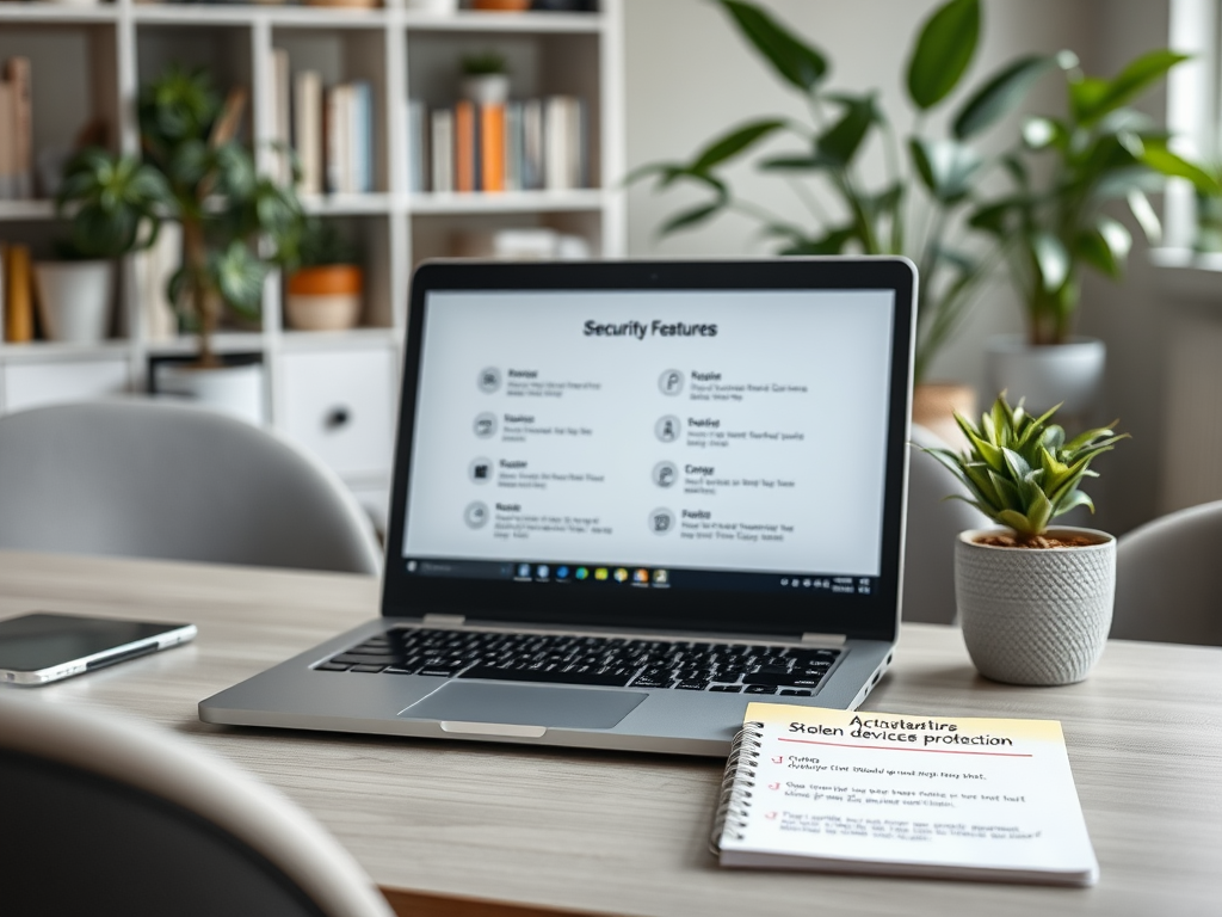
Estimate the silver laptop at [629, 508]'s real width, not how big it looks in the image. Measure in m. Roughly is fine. 0.30m.
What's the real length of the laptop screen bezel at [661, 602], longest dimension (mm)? 299mm.
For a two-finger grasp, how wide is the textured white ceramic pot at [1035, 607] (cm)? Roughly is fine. 8cm.
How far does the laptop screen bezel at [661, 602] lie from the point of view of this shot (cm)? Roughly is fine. 128cm.
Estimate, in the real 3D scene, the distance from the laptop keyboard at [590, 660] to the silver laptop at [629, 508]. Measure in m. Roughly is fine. 0.12m.
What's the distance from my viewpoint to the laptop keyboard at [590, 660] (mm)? 1215mm.
